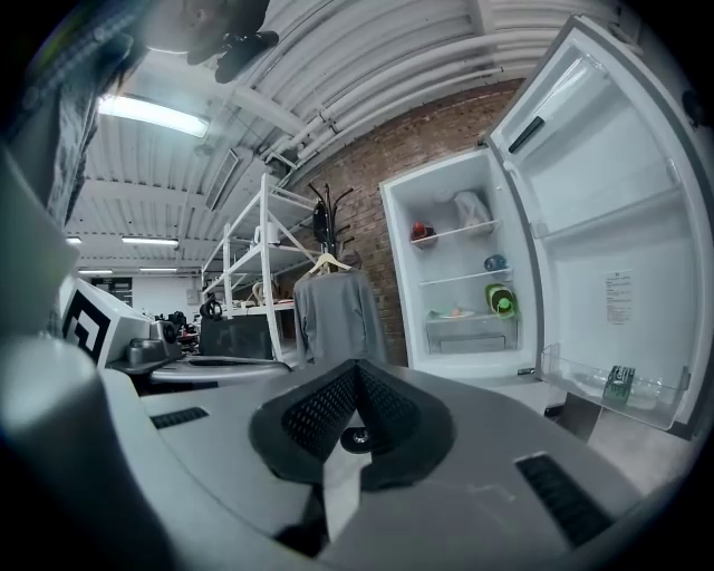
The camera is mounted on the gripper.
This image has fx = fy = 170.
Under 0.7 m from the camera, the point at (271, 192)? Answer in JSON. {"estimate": false}
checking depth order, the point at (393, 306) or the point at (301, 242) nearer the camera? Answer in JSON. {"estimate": "point at (393, 306)"}
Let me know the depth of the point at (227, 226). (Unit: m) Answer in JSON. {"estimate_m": 1.64}
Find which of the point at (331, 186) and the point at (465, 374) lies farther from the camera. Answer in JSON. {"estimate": "point at (331, 186)"}
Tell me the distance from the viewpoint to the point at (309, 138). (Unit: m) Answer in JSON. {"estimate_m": 1.41}
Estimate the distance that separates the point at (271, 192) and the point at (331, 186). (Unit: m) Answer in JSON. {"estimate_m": 0.63}
